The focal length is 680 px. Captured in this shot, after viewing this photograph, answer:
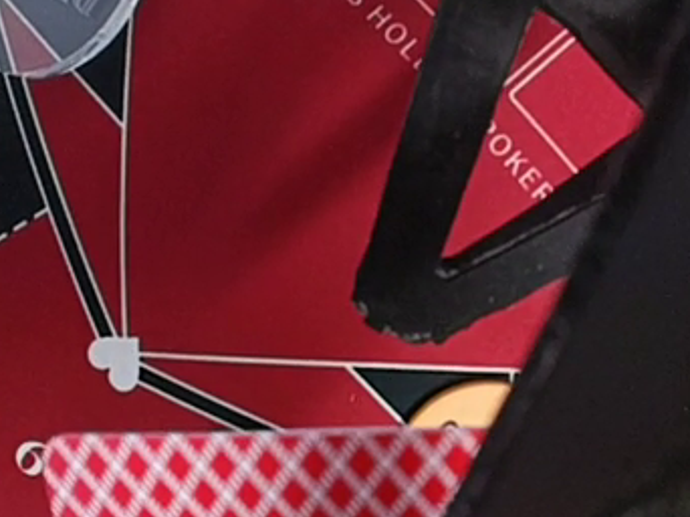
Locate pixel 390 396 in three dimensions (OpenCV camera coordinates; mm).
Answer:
(12, 36, 174)

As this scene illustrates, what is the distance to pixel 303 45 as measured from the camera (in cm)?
16.8

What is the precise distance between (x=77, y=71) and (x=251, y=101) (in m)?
0.05

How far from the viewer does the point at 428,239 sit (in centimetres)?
10.8

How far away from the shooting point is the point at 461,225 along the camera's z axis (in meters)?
0.17

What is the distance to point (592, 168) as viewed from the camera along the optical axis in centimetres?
11.2

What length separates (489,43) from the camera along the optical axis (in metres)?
0.10

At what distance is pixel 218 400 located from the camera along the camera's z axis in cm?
17.7

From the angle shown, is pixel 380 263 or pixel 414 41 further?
pixel 414 41

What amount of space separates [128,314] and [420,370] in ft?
0.26

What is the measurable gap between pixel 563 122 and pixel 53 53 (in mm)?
133

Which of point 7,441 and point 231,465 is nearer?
point 231,465

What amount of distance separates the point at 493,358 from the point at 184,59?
0.11 m

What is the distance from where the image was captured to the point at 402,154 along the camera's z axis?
0.10 metres

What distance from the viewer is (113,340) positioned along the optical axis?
0.18 metres

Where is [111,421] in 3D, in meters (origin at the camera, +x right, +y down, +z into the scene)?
(-0.066, 0.044, 0.179)

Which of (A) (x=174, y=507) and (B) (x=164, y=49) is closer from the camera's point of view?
(A) (x=174, y=507)

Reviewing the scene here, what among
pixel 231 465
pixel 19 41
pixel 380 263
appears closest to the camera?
pixel 231 465

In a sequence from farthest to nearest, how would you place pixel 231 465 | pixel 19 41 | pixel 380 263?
pixel 19 41 > pixel 380 263 > pixel 231 465

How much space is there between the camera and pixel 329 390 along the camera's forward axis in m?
0.17

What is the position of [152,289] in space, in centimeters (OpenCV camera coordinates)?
(-5.1, 0.8, 17.5)

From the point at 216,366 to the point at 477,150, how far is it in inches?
4.01

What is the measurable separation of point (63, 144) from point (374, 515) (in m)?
0.15
